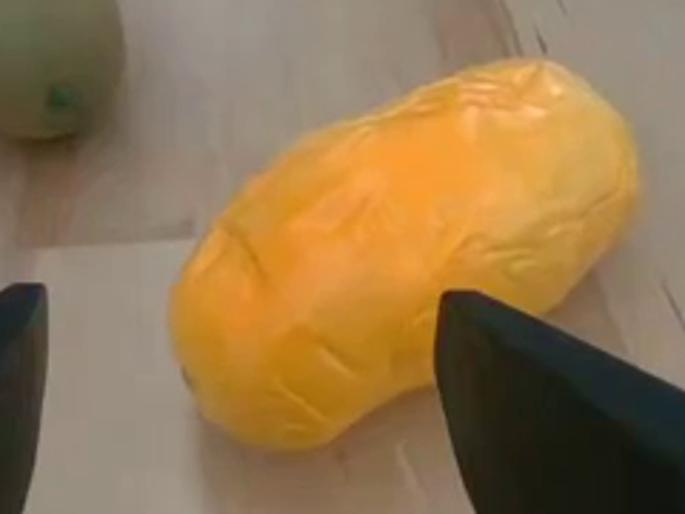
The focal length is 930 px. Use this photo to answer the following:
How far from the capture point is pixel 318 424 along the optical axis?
0.167 metres

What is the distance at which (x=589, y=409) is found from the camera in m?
0.081

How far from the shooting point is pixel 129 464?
0.627ft

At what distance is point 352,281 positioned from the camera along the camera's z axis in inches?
6.50

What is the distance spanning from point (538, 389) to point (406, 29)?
209 mm

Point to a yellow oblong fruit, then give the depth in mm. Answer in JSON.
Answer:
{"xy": [412, 249], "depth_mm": 169}

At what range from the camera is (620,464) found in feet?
0.253

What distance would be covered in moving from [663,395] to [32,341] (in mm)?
59

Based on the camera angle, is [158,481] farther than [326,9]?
No

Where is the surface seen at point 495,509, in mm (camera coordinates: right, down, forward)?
(14, 24, 97)

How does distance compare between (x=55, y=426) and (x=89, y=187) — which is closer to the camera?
(x=55, y=426)

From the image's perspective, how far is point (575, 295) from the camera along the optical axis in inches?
8.75

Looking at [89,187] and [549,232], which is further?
[89,187]

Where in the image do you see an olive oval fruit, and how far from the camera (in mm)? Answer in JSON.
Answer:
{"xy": [27, 27], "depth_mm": 214}

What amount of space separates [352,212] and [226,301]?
2.8 centimetres

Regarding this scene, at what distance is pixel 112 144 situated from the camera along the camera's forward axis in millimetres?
247

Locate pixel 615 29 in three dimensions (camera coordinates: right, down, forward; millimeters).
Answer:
(78, -67, 282)

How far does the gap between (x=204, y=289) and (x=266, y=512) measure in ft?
0.159

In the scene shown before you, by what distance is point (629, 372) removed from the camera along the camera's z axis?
0.089 m
